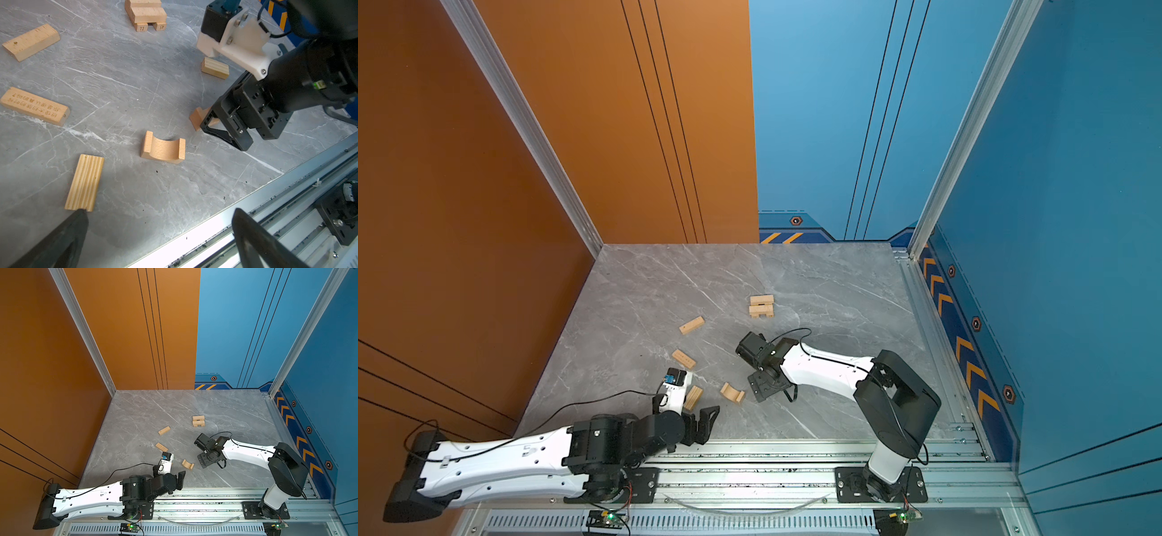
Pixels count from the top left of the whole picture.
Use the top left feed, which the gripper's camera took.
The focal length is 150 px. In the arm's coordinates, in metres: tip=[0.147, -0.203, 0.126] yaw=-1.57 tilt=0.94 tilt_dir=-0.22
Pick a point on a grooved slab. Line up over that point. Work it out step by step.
Grooved slab: pixel (85, 182)
Spot straight below the gripper: (133, 212)
Gap right in the image ≈ -0.061 m
Gap up in the image ≈ 0.032 m
Image right, in the arm's axes = (cos(yaw), sin(yaw)) = (cos(-1.57), sin(-1.57)) = (0.001, -1.000)
Image up, in the arm's axes = (-sin(yaw), cos(yaw)) = (1.000, 0.001)
Move = gap right × image right + gap up × image up = -0.061 × (0.001, -1.000) + 0.032 × (1.000, 0.001) = (0.032, 0.061) m
Goal = tip + move = (0.147, -0.203) + (0.032, 0.061) = (0.179, -0.142) m
Length of the move = √(0.032² + 0.061²) = 0.069 m
Lined up to begin with (within 0.02 m)? 0.069 ≥ 0.02, so no
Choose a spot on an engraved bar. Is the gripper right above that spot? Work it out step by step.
Engraved bar: pixel (35, 106)
Spot straight below the gripper: (133, 212)
Gap right in the image ≈ -0.138 m
Gap up in the image ≈ 0.120 m
Image right, in the arm's axes = (cos(yaw), sin(yaw)) = (cos(-1.57), sin(-1.57)) = (0.001, -1.000)
Image up, in the arm's axes = (-sin(yaw), cos(yaw)) = (1.000, 0.001)
Move = gap right × image right + gap up × image up = -0.138 × (0.001, -1.000) + 0.120 × (1.000, 0.001) = (0.120, 0.138) m
Goal = tip + move = (0.147, -0.203) + (0.120, 0.138) = (0.267, -0.065) m
Length of the move = √(0.120² + 0.138²) = 0.183 m
Lined up (within 0.02 m)? 0.183 ≥ 0.02, so no
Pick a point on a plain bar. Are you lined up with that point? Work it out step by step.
Plain bar: pixel (30, 43)
Spot straight below the gripper: (133, 212)
Gap right in the image ≈ -0.174 m
Gap up in the image ≈ 0.222 m
Image right, in the arm's axes = (cos(yaw), sin(yaw)) = (cos(-1.57), sin(-1.57)) = (0.001, -1.000)
Image up, in the arm's axes = (-sin(yaw), cos(yaw)) = (1.000, 0.001)
Move = gap right × image right + gap up × image up = -0.174 × (0.001, -1.000) + 0.222 × (1.000, 0.001) = (0.222, 0.174) m
Goal = tip + move = (0.147, -0.203) + (0.222, 0.174) = (0.369, -0.029) m
Length of the move = √(0.222² + 0.174²) = 0.282 m
Lined up (within 0.02 m)? 0.282 ≥ 0.02, so no
